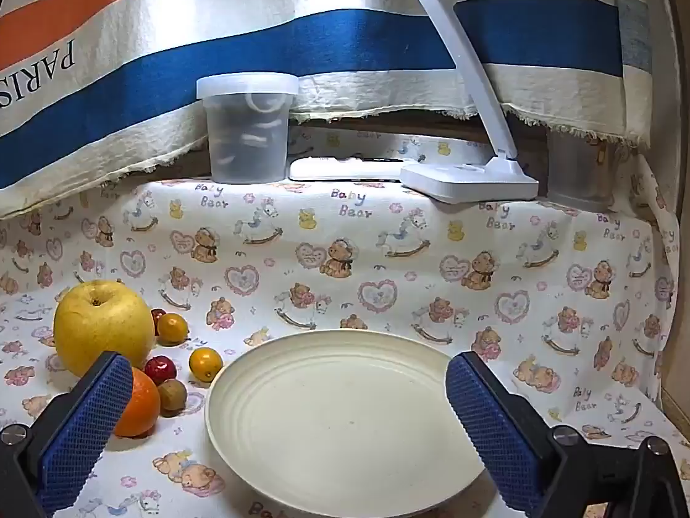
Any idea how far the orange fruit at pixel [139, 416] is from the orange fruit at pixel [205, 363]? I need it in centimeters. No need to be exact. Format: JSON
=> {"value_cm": 8}
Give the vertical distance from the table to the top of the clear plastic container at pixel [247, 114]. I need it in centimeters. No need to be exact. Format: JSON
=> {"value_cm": 24}
